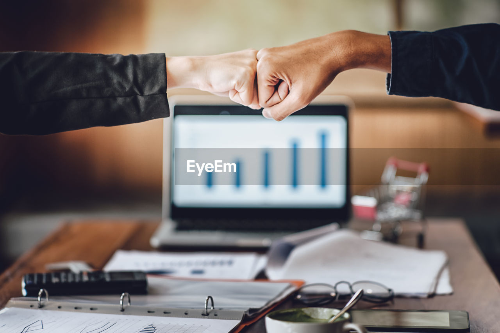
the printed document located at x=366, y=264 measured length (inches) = 10.5
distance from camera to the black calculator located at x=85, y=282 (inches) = 39.6
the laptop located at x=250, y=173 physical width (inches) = 13.7
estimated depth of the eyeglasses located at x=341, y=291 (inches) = 40.3
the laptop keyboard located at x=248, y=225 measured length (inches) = 11.0
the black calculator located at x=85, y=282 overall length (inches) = 6.5
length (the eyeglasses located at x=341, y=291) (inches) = 5.1
